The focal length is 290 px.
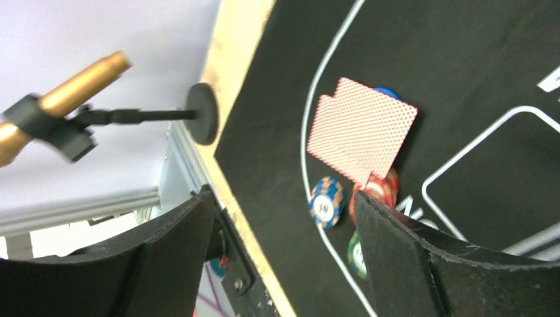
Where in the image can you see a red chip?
[373, 190]

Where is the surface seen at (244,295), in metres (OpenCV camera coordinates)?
(-0.069, 0.223, 0.478)

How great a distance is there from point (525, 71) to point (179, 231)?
0.21 m

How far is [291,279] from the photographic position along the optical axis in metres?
0.38

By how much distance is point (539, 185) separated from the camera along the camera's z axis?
17.4 cm

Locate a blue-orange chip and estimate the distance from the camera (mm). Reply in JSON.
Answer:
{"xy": [326, 201], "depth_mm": 296}

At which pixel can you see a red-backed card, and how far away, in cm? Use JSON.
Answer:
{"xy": [362, 129], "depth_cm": 25.9}

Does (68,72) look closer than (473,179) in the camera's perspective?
No

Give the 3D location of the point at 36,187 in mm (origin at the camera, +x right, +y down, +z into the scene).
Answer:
(-522, 52, 595)

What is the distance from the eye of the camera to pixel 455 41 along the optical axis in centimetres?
20.0

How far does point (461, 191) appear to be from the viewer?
209mm

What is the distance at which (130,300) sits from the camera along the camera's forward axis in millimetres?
68

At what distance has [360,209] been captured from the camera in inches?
5.40

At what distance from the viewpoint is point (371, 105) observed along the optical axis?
252 millimetres

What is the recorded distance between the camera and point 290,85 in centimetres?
33.5

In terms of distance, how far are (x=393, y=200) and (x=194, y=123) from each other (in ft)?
1.28

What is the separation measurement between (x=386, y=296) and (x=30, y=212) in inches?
31.62

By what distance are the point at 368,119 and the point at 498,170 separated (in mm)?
103

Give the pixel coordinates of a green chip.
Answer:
(355, 253)

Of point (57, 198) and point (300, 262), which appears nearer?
point (300, 262)

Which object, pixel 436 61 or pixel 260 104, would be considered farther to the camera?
pixel 260 104
